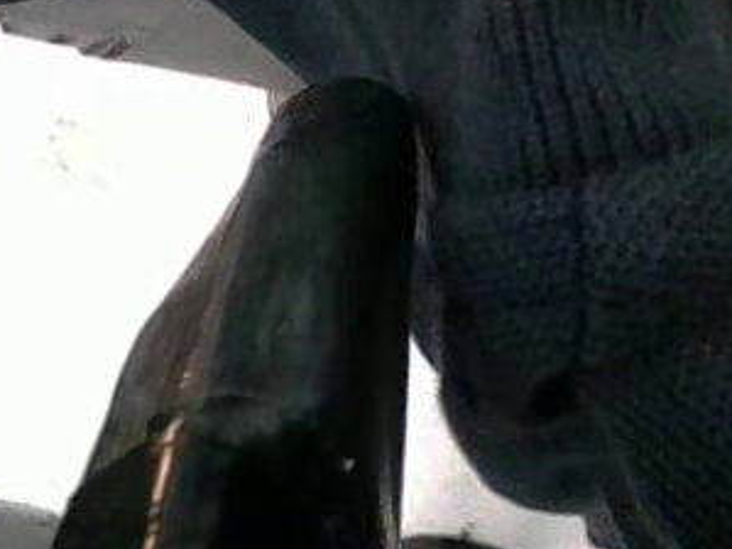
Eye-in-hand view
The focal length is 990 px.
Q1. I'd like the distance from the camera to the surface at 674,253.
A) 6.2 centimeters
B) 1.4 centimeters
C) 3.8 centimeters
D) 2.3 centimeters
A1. A

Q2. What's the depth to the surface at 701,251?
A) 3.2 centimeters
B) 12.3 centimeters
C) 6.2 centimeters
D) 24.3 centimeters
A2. C

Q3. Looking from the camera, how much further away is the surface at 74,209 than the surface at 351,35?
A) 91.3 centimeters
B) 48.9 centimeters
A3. A

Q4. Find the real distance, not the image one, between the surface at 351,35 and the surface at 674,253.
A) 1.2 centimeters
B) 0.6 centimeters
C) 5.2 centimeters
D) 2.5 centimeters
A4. C

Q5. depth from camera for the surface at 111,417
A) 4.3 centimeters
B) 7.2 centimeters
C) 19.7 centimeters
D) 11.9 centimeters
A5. B

